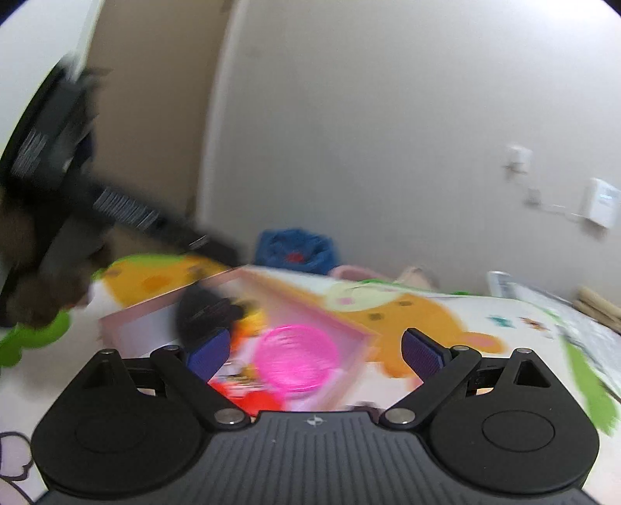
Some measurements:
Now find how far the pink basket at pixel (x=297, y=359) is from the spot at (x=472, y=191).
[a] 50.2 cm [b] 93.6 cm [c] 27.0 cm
b

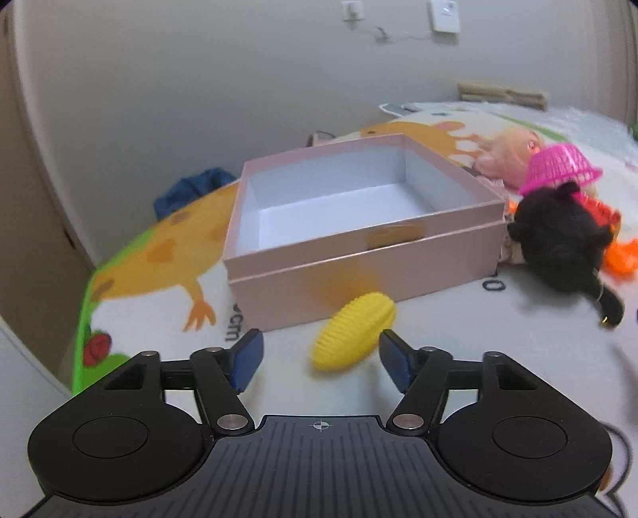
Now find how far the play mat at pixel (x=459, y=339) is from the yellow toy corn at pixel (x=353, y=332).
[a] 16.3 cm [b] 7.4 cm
b

